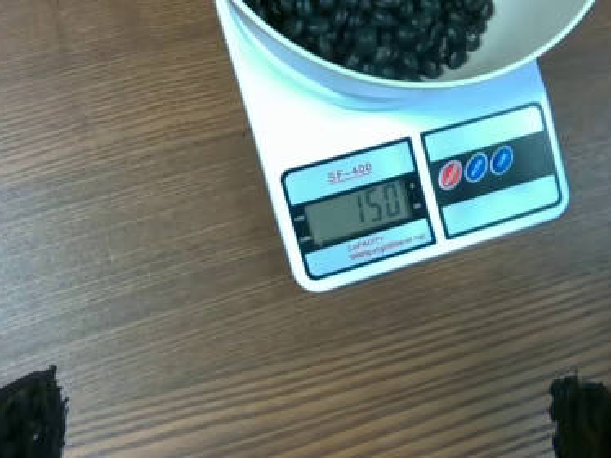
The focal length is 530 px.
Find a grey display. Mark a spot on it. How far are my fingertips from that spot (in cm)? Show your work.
Where the fingertips would meet: pixel (316, 405), depth ≈ 9.5 cm
Grey display: pixel (358, 213), depth ≈ 26.2 cm
Ahead = object depth - fingertip depth = 26.2 - 9.5 = 16.7 cm
Right of the fingertips ≈ 1.9 cm
Down from the fingertips ≈ -3.6 cm
Total distance = √(ahead² + right² + down²) = √(16.7² + 1.9² + (-3.6)²) = 17.2 cm
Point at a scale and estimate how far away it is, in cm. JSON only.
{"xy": [405, 180], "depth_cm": 26.5}
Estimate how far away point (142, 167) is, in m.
0.269
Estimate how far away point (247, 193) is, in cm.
27.5
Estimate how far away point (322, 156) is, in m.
0.258
